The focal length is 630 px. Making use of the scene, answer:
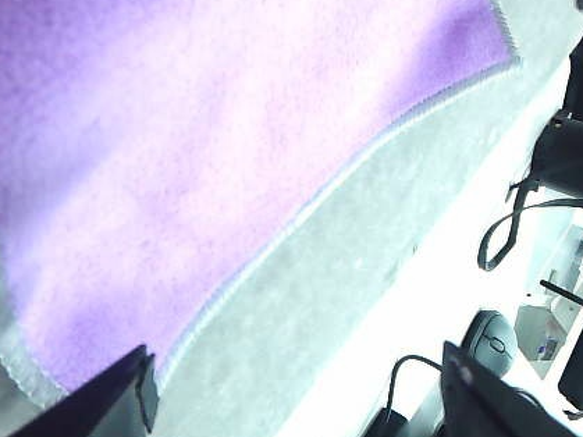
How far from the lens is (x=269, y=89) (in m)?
0.173

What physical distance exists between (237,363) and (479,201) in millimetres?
245

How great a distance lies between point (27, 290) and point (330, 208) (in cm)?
15.1

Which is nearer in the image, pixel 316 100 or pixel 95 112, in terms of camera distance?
pixel 95 112

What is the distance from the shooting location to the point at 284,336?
26.7 centimetres

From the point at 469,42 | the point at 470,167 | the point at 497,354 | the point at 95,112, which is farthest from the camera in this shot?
the point at 497,354

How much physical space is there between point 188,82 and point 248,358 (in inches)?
5.44

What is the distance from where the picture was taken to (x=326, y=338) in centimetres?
30.6

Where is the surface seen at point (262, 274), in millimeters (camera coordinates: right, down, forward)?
(-11, 21, 233)

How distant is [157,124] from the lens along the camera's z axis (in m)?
0.136

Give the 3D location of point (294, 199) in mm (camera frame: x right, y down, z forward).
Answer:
(1, -6, 211)

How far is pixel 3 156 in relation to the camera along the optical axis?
0.329 ft

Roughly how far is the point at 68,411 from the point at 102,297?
0.189ft

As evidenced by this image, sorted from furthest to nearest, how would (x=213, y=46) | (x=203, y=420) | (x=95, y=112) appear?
(x=203, y=420), (x=213, y=46), (x=95, y=112)

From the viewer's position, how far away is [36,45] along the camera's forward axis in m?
0.101

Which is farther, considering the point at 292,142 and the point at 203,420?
the point at 203,420

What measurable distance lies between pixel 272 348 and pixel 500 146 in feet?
0.779

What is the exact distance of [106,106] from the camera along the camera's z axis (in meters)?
0.117

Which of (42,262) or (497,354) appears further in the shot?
(497,354)

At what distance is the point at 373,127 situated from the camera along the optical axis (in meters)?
0.238

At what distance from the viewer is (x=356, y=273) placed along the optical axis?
30.6 cm

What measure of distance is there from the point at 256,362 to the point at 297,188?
0.272ft

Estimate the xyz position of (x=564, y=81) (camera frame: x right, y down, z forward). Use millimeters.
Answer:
(212, -107, 492)
